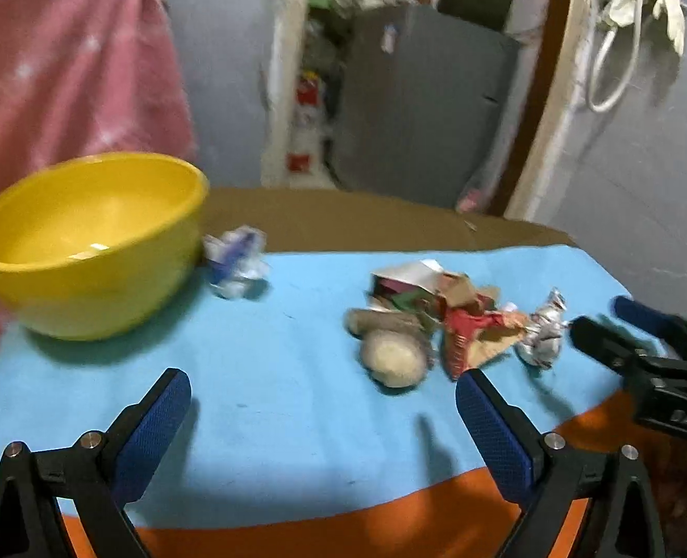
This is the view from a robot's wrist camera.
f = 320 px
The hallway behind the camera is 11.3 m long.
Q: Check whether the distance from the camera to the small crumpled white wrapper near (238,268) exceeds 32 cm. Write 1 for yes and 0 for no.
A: 0
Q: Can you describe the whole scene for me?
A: A table with a light blue and orange covering holds a yellow bowl, some crumpled wrappers and a small pile of scraps. Black gripper fingers with dark blue pads reach in from the bottom. Behind the table are grey walls, a doorway with a large grey appliance-like object in it, and a pink cloth hanging on the left.
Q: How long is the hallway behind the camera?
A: 11.3 m
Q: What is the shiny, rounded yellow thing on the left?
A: It is a yellow bowl.
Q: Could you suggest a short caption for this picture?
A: A robot gripper faces a table with a bowl and a scattering of crumpled scraps.
